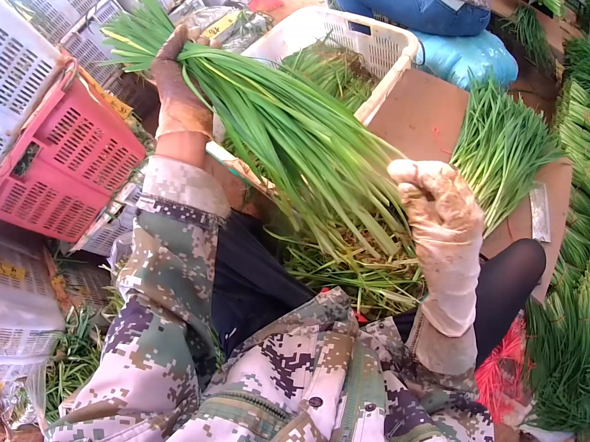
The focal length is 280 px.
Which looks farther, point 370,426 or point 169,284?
point 169,284

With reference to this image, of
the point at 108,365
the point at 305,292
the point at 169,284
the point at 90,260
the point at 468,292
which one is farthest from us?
the point at 90,260

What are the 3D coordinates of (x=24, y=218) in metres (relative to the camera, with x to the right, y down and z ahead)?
(-0.681, -0.001, 0.468)

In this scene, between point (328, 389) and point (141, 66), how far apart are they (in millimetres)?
447

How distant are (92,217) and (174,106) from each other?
2.020 feet

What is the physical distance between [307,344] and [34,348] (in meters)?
0.81

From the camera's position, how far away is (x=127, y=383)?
6.70 inches

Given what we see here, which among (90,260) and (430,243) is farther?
(90,260)

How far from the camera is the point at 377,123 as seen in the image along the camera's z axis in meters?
0.66

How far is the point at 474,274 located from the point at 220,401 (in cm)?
25.1

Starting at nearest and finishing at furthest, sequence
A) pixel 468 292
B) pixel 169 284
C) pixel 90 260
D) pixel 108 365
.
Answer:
pixel 108 365
pixel 468 292
pixel 169 284
pixel 90 260

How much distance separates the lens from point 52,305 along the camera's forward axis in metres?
0.53

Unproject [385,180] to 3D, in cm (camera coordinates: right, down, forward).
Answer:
(10.1, -4.4, 29.8)

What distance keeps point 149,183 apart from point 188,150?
0.06 metres

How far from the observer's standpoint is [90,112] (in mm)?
481

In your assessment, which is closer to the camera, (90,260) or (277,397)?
(277,397)

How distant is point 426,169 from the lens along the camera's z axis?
0.760 ft

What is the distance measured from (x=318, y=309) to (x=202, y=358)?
22.0cm

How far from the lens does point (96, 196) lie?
25.14 inches

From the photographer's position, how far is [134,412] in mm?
161

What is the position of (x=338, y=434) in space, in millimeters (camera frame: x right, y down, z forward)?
(49, 188, 195)

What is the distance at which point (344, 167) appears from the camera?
29.2 cm

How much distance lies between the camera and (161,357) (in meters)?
0.21
